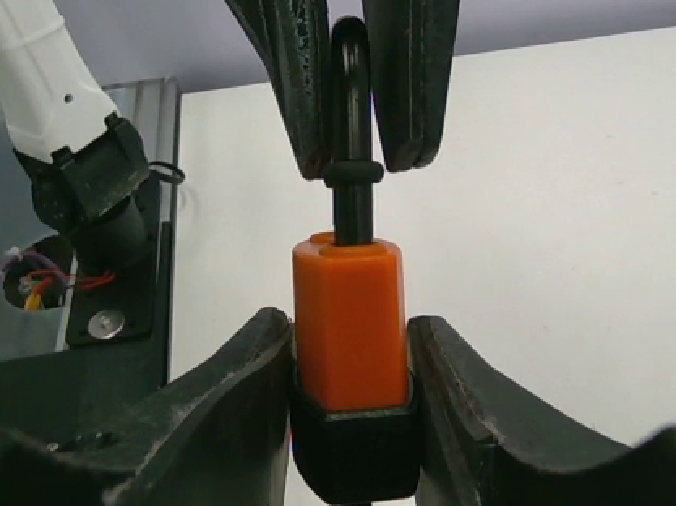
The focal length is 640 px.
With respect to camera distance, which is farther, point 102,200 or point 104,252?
point 104,252

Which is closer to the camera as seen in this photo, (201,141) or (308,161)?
(308,161)

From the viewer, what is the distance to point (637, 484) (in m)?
0.040

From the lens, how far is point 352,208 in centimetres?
11.1

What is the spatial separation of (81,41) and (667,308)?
2.259 feet

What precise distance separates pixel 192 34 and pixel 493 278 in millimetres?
473

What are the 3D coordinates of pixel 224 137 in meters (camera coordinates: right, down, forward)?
(-0.126, -0.129, 0.713)

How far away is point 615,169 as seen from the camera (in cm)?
62.8

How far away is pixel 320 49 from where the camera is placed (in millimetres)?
110

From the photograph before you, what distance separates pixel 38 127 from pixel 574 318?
43.0 cm

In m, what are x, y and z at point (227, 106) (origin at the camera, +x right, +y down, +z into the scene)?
(-0.129, -0.173, 0.752)

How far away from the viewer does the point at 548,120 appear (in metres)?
0.687

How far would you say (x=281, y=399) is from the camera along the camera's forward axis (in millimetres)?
124

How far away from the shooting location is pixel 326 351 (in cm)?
10.8

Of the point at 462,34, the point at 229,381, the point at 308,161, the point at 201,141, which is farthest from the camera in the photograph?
the point at 462,34

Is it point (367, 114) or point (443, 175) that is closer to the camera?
point (367, 114)

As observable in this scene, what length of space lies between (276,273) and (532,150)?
0.985 feet

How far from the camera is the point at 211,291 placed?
56.3cm

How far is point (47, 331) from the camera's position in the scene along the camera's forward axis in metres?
0.547

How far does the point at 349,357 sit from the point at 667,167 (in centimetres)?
62.1

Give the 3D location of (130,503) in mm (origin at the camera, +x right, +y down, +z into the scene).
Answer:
(-16, 19, 49)

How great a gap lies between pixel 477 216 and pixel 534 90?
22.5 cm

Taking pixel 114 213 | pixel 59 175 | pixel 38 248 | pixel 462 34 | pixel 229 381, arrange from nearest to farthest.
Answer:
1. pixel 229 381
2. pixel 59 175
3. pixel 114 213
4. pixel 38 248
5. pixel 462 34
